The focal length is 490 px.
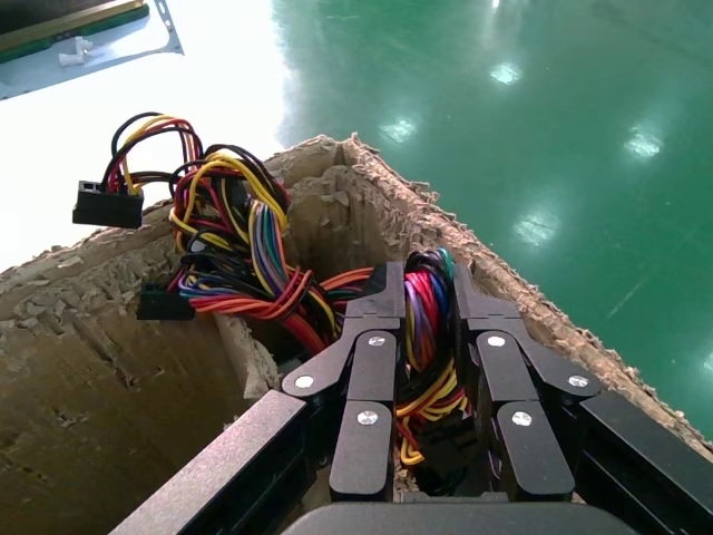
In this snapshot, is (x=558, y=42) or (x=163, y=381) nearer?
(x=163, y=381)

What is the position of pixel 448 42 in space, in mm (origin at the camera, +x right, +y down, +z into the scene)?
(400, -971, 2081)

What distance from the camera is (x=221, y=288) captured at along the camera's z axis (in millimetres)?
203

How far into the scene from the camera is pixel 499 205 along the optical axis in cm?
147.1

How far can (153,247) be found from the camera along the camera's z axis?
0.215 meters

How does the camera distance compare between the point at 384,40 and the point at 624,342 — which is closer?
the point at 624,342

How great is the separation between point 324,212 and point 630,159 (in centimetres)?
161.8

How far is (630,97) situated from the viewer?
174.7 cm

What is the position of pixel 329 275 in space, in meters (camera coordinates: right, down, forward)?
(-0.015, 0.005, 0.285)

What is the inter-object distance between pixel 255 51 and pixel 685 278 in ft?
6.188

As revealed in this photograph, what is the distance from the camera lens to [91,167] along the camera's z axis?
66.1cm

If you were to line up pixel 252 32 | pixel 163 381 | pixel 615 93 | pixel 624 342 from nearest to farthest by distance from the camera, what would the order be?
pixel 163 381
pixel 624 342
pixel 615 93
pixel 252 32

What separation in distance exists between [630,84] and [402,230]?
2.012m

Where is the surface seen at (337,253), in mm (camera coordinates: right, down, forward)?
(-10, -8, 276)

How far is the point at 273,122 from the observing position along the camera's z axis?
1830 mm

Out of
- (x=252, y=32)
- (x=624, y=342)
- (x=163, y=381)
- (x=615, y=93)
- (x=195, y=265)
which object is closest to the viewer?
(x=195, y=265)

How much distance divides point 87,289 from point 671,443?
8.39 inches

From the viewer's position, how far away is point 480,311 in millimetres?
123

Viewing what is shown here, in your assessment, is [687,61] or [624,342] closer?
[624,342]

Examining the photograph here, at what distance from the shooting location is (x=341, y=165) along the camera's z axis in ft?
0.808

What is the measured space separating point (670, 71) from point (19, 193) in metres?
2.153

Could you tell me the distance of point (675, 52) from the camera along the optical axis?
1900 millimetres

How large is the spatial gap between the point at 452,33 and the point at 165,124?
222.5 cm
